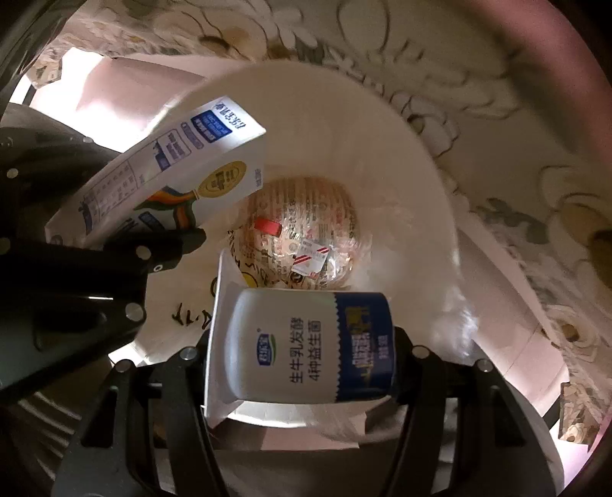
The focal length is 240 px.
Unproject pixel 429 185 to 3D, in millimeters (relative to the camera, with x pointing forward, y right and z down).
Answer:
(111, 69, -35)

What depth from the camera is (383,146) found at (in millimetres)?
131

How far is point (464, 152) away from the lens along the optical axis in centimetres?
8.8

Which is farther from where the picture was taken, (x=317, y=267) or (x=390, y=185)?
(x=317, y=267)

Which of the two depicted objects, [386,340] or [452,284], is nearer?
[386,340]

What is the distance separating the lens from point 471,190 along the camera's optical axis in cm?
10.8

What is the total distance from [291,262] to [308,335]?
32.6 cm

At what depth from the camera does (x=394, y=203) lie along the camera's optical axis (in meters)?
0.17

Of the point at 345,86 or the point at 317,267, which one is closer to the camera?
the point at 345,86

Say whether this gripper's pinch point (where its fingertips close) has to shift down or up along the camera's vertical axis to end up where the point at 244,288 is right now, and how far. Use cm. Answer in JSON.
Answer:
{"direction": "up", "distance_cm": 2.2}

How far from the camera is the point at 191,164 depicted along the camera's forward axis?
81 mm

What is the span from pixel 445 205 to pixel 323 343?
0.310ft

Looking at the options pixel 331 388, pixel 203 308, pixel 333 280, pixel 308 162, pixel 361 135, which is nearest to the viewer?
pixel 331 388

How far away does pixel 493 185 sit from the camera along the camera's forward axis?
0.08 m

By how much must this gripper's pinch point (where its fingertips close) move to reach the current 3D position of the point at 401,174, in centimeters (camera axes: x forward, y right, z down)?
(0.5, 6.1, -8.5)

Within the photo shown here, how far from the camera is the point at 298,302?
7.8 centimetres

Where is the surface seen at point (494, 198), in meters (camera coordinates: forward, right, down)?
(0.091, 0.101, -0.027)

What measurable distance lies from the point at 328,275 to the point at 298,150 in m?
0.20

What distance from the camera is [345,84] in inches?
4.04

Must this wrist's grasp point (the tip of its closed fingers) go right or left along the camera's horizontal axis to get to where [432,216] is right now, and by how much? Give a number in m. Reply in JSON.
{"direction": "right", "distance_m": 0.072}

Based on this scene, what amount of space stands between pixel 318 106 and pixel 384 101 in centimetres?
4.8

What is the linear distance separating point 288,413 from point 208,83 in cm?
23.2

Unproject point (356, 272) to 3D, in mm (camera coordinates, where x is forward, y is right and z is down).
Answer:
(335, 77, 32)

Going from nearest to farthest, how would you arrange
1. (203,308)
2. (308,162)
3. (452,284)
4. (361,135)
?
(452,284) → (361,135) → (203,308) → (308,162)

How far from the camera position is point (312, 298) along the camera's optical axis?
0.265 ft

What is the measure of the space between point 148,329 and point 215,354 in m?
0.14

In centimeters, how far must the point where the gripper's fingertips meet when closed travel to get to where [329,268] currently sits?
24.8
